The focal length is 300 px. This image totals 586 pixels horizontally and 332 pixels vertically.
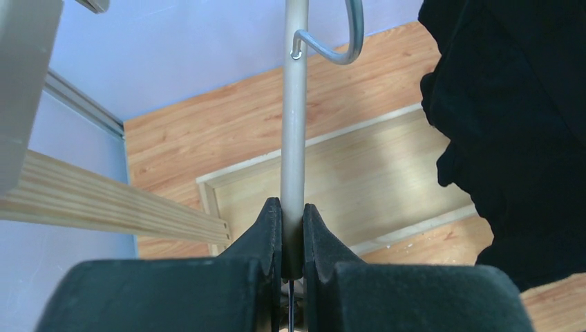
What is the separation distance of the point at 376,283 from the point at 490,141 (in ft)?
0.863

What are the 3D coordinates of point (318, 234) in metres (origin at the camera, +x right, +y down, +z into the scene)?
(0.007, 0.021, 0.098)

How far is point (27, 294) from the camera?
398 mm

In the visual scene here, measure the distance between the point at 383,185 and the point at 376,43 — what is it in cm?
36.2

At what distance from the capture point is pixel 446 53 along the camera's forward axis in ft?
0.930

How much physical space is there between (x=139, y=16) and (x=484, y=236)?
734 mm

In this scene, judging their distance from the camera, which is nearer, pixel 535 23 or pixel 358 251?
pixel 535 23

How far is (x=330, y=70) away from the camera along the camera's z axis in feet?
2.331

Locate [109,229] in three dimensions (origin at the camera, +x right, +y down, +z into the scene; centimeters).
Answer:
(-16.8, 5.4, 26.3)

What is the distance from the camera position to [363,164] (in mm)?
613

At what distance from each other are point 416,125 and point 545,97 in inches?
17.45

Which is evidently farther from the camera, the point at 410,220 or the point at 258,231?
the point at 410,220

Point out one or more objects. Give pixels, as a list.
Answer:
- bare hanger rod (295,104)

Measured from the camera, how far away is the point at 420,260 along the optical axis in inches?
21.33

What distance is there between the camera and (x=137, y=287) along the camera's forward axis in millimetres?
33

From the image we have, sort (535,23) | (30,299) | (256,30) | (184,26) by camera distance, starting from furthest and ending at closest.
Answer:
(256,30), (184,26), (30,299), (535,23)

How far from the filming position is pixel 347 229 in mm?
572

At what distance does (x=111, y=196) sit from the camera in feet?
0.874
